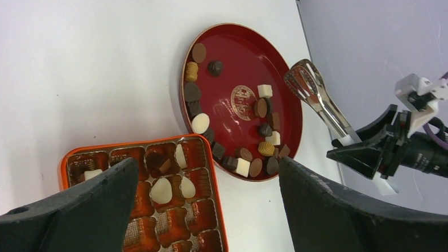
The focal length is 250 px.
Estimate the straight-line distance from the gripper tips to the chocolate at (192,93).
25.5 centimetres
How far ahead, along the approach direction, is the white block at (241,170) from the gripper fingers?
13.6 centimetres
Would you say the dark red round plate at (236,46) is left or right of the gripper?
Right
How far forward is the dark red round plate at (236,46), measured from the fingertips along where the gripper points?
36.3 centimetres
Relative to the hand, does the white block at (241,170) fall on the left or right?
Right
